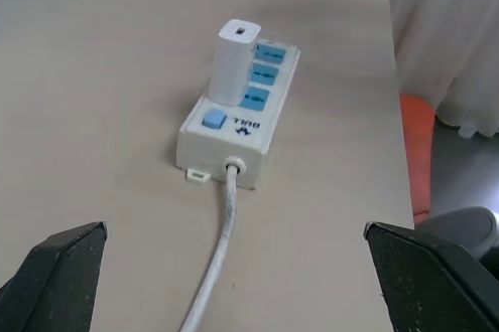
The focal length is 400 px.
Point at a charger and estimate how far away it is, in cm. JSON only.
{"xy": [233, 60], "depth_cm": 23.8}
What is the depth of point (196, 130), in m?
0.238
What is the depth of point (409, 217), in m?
0.260
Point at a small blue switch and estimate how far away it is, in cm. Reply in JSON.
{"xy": [215, 120], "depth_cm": 24.1}
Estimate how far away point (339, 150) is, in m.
0.309
